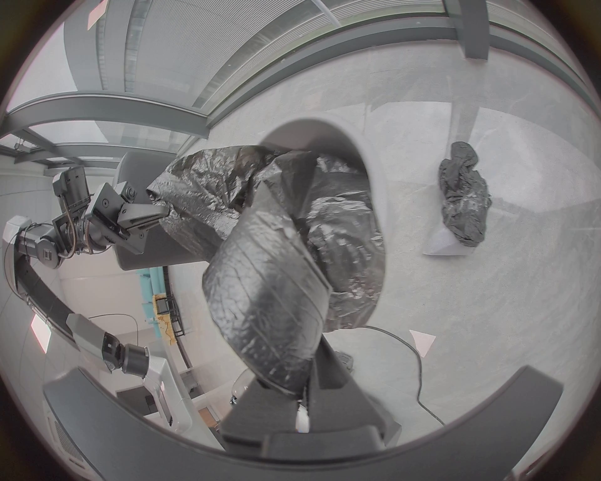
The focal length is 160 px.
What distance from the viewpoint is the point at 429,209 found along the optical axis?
256 millimetres

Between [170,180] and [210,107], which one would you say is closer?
[170,180]

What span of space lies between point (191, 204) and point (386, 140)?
38.2cm

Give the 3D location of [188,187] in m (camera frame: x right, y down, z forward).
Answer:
(-0.115, -0.055, 0.140)

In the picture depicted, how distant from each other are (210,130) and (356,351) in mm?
1498

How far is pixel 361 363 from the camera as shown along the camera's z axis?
0.350 meters

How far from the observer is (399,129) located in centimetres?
27.4

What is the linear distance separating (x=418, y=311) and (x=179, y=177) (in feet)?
1.466

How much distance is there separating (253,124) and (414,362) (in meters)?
0.980

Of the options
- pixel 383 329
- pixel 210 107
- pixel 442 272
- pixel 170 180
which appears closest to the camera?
pixel 170 180

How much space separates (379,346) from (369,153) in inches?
16.04

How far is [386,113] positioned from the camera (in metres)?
0.284

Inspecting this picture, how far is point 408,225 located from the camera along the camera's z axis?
0.937ft

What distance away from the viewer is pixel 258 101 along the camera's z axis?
1.919 ft

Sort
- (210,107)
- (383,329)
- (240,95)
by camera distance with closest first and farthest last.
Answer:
(383,329)
(240,95)
(210,107)

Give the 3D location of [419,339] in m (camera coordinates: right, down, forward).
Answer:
(0.255, 0.211, 0.265)

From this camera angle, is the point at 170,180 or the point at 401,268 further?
the point at 401,268

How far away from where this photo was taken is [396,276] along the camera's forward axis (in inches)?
11.99

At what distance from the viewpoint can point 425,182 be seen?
256 millimetres

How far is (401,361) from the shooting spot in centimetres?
28.6

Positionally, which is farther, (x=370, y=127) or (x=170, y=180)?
(x=370, y=127)

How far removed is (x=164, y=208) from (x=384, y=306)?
1.389 feet

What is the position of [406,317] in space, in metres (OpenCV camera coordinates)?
(0.224, 0.162, 0.288)
